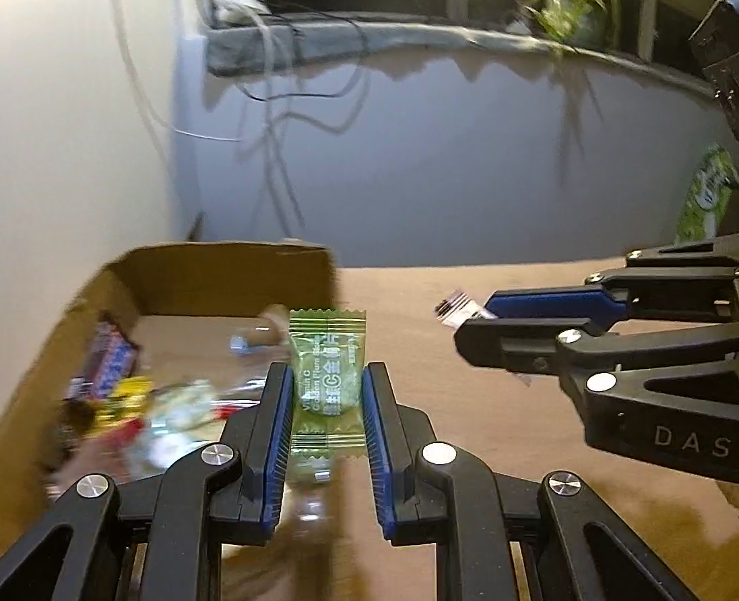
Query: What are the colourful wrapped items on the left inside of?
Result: They are inside an open cardboard box.
Query: Depth ordering question: the point @ (326, 380) in front of the spot at (79, 232) relative to the camera? True or false?
Result: true
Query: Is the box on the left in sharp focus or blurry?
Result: Somewhat blurry
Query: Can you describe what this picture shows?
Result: A black gripper with blue pads holds a small green wrapped packet beside an open cardboard box of assorted wrapped items, with another gripper on the right.
Query: Could you estimate how far the spot at (115, 308) is from the camera, in inches?
Result: ~10.3 inches
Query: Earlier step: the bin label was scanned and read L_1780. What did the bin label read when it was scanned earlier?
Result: The bin label read L_1780.
Query: Camera distance of the open cardboard box @ (228, 272), in inches?
Result: ~11.2 inches
